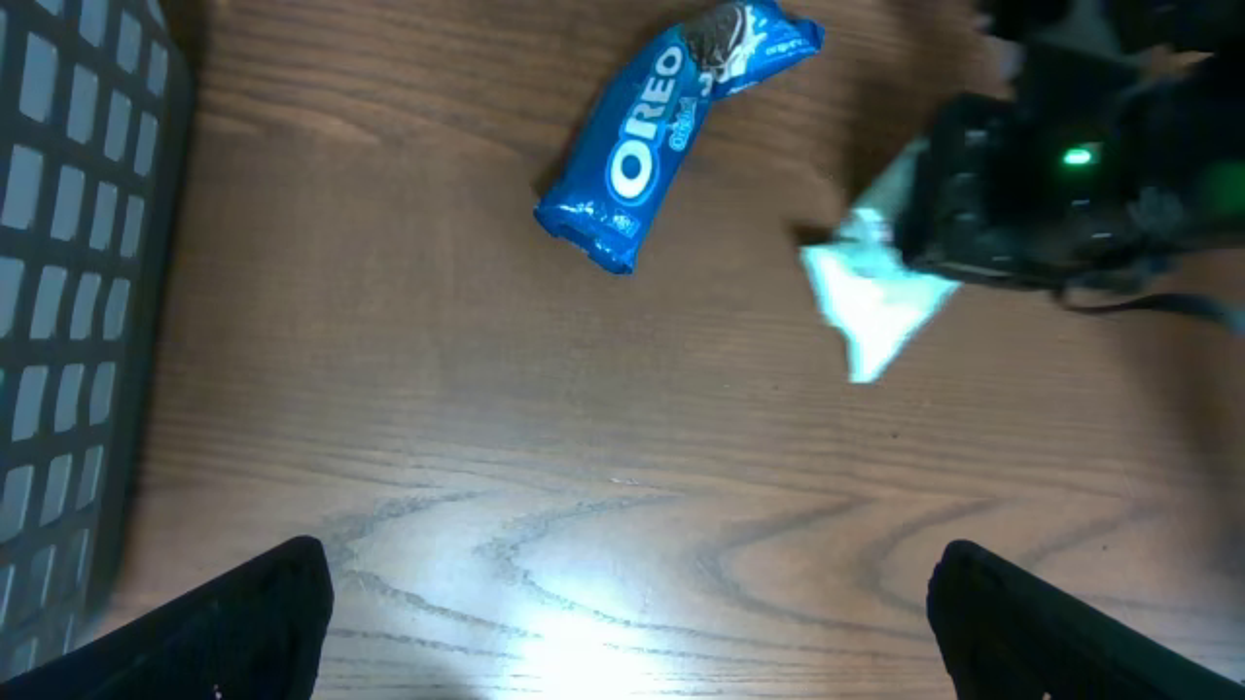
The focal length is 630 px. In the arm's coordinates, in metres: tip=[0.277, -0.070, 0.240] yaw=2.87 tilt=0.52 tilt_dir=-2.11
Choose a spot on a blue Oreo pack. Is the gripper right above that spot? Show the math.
Blue Oreo pack: pixel (736, 45)
Where the gripper would land: (555, 430)
Gap right in the picture ≈ 0.085 m
Gap up in the picture ≈ 0.197 m
Picture right, in the arm's axes = (cos(yaw), sin(yaw)) = (cos(2.87), sin(2.87)) = (-0.963, 0.268)
Picture up, in the arm's axes = (-sin(yaw), cos(yaw)) = (-0.268, -0.963)
Move = gap right × picture right + gap up × picture up = 0.085 × (-0.963, 0.268) + 0.197 × (-0.268, -0.963) = (-0.135, -0.167) m
Target = tip + move = (0.277, -0.070) + (-0.135, -0.167) = (0.142, -0.237) m
Distance to move = √((-0.135)² + (-0.167)²) = 0.215 m
Lined up (within 0.02 m)? 0.215 ≥ 0.02, so no
